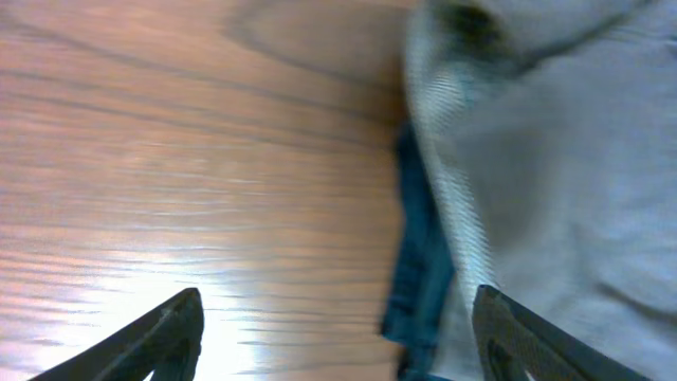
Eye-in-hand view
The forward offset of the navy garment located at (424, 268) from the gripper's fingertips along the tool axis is 94 mm.
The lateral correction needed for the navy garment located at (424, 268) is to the right.
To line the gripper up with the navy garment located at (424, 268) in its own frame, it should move 53 mm right and 56 mm down.
